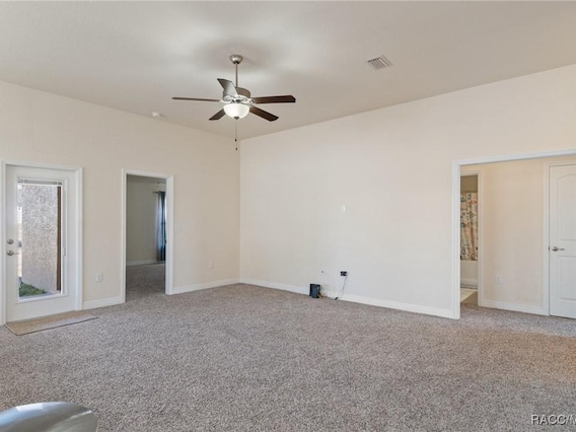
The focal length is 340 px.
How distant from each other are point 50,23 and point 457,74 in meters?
4.17

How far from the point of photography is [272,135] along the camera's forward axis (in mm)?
6617

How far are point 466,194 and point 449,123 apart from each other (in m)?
3.22

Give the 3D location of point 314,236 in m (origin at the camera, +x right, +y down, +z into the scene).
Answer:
(0.47, 0.37, 5.97)

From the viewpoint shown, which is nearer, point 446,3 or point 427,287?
point 446,3

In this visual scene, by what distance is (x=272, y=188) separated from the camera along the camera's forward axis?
6.62 m

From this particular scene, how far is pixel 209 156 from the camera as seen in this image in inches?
258

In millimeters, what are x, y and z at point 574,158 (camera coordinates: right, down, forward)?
(3845, -769, 4596)

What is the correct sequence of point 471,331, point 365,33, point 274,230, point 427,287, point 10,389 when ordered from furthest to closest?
point 274,230
point 427,287
point 471,331
point 365,33
point 10,389

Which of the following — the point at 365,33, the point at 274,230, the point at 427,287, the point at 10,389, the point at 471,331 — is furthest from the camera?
the point at 274,230

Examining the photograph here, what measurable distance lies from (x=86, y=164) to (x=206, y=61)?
2576 mm

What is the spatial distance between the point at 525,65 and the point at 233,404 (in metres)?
4.43

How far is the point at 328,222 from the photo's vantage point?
580cm

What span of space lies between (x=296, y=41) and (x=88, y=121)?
3430mm

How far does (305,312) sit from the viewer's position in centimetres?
475

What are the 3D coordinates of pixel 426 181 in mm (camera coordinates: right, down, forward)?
(1943, -491, 4771)

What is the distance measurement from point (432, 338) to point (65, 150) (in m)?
5.27

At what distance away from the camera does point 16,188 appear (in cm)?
427

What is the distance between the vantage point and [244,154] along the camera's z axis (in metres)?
7.07

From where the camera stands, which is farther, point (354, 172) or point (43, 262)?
point (354, 172)

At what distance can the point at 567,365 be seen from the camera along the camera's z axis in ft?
10.0

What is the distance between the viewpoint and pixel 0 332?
12.5 ft
